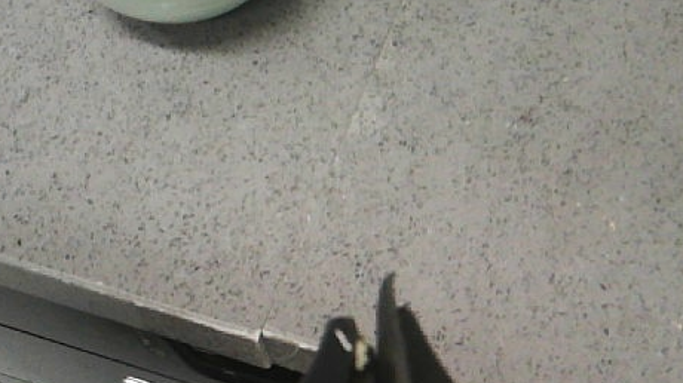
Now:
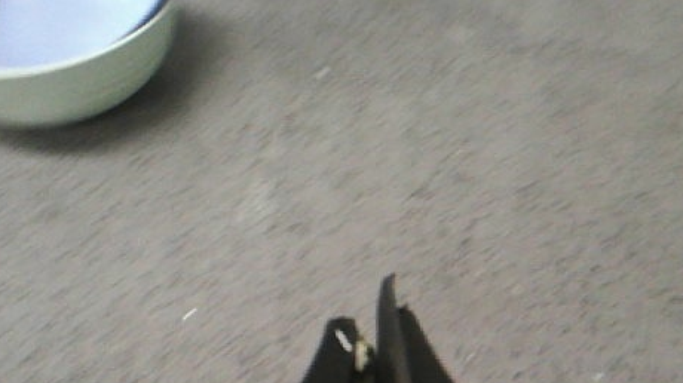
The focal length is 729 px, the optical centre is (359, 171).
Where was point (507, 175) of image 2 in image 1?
[614, 105]
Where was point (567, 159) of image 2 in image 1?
[677, 93]
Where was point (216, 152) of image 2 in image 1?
[333, 57]
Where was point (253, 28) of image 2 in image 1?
out of view
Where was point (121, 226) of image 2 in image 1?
[247, 126]
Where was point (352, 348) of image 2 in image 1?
on the gripper
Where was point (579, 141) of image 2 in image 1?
out of view
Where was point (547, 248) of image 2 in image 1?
[646, 184]
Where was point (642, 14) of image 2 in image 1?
out of view
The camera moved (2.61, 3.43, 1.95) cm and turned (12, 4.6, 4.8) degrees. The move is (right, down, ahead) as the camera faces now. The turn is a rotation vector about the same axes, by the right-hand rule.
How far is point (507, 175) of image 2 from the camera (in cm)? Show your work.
Match in image 1: (614, 105)
Lens distortion: small
Without the rotation = (614, 105) rotated by (-12, -4.6, -4.8) degrees = (550, 240)
Parallax in y = 240 - 175 = 65 px
Pixels from centre = 240 - 171 = 69 px
Depth = (focal length * move down - pixels from centre * move ahead) / parallax = (729 * 3.43 - 69 * 1.95) / 65 = (2500.47 - 134.55) / 65 = 2365.92 / 65 = 36.4 cm
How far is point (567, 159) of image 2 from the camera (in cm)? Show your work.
Match in image 1: (677, 93)
Lens distortion: small
Without the rotation = (677, 93) rotated by (-12, -4.6, -4.8) degrees = (607, 223)
Parallax in y = 223 - 159 = 64 px
Pixels from centre = 223 - 171 = 52 px
Depth = (focal length * move down - pixels from centre * move ahead) / parallax = (729 * 3.43 - 52 * 1.95) / 64 = (2500.47 - 101.4) / 64 = 2399.07 / 64 = 37.5 cm
